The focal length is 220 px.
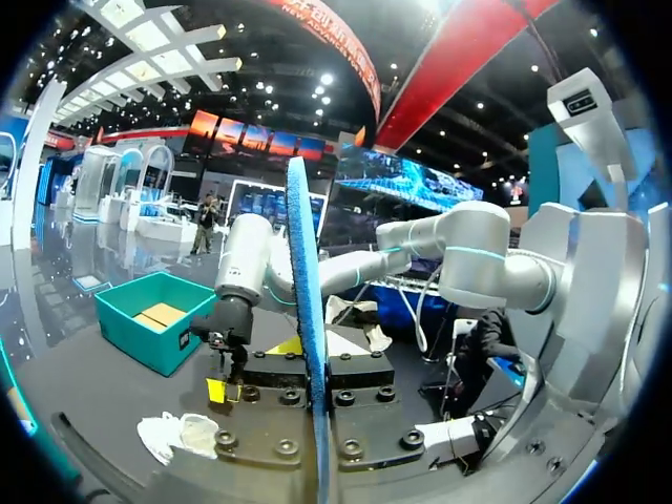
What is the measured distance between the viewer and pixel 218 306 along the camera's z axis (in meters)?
0.349

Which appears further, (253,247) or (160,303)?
(160,303)

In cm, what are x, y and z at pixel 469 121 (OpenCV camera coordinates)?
(343.2, -315.8, 389.5)

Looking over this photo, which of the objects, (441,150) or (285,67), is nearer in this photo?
(285,67)

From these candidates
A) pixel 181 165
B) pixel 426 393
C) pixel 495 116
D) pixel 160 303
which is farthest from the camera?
pixel 181 165

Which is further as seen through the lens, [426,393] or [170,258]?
[170,258]

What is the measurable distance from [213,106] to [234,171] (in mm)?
2449

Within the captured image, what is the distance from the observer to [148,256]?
125.33 inches

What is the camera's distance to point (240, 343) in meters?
0.330

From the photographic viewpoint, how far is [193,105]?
5090 mm

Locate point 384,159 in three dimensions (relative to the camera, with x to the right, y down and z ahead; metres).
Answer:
(0.629, -1.031, 2.282)

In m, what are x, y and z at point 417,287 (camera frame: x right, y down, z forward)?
(1.051, 0.423, 2.463)

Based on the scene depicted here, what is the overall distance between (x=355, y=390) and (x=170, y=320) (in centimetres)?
84.0

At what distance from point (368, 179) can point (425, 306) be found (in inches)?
63.08

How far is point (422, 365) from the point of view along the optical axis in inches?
79.36

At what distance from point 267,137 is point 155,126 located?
4411 mm

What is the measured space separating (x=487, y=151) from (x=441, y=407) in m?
6.386

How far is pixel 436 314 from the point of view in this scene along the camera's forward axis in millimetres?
2380

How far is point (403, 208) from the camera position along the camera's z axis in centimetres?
246.6

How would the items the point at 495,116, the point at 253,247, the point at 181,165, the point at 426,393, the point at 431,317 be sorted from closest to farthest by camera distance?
the point at 253,247, the point at 426,393, the point at 431,317, the point at 495,116, the point at 181,165

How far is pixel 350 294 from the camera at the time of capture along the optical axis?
2.307 meters

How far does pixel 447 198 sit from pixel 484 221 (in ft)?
7.895

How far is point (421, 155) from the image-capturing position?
609.4 cm
